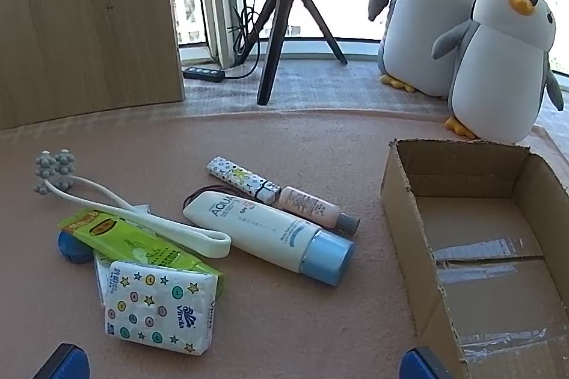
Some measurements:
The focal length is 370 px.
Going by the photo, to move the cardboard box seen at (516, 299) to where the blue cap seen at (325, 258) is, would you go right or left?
left
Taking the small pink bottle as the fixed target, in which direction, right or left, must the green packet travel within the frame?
right
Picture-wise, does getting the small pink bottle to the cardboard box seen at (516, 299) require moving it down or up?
down
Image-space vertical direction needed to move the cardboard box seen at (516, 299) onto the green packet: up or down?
up
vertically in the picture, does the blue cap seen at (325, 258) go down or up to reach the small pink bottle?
up
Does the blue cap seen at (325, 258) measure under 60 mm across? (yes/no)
yes
